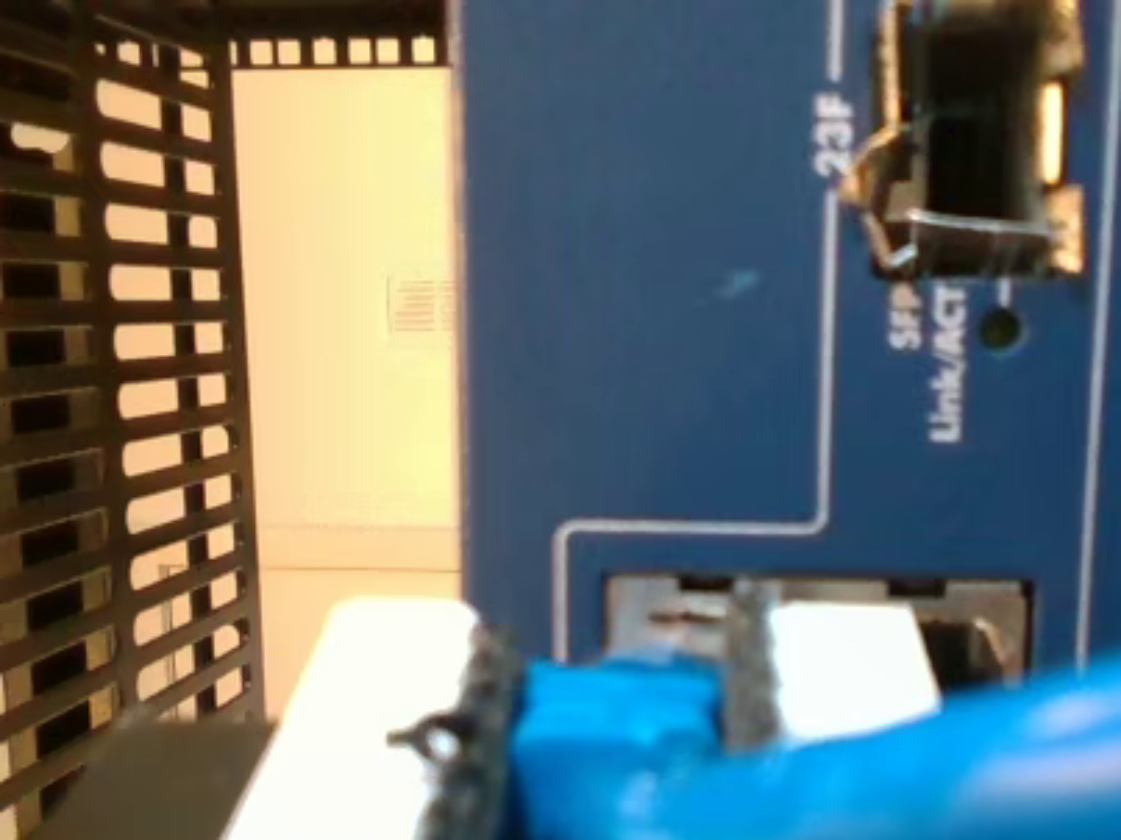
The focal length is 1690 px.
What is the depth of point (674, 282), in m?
0.098
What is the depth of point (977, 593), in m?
0.101
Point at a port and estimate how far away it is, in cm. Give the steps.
Pixel: (963, 193)
Endpoints: (869, 139), (1063, 139)
Apparent size = 1063 − 869 = 194 px
Actual size ≈ 1.1 cm
Distance = focal length × actual size ÷ apparent size = 1690 × 1.1 ÷ 194 = 9.6 cm
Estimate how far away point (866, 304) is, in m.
0.098
